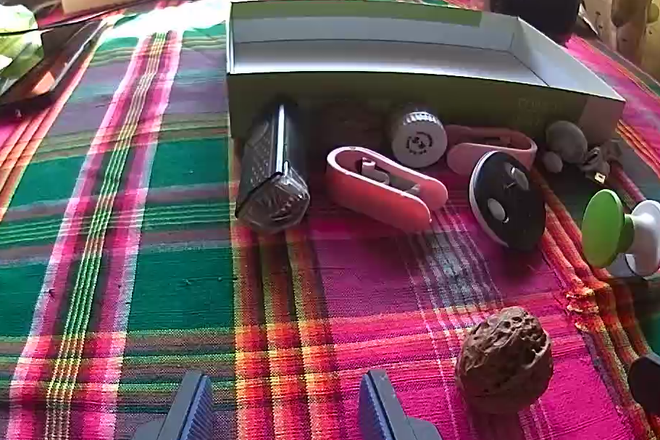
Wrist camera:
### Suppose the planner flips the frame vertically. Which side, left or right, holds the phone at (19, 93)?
left

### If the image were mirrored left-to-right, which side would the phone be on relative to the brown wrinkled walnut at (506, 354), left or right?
right

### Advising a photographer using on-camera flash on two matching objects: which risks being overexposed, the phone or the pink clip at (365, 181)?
the pink clip

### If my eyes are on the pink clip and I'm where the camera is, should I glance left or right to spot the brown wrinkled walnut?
right

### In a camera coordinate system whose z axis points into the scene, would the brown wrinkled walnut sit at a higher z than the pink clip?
no

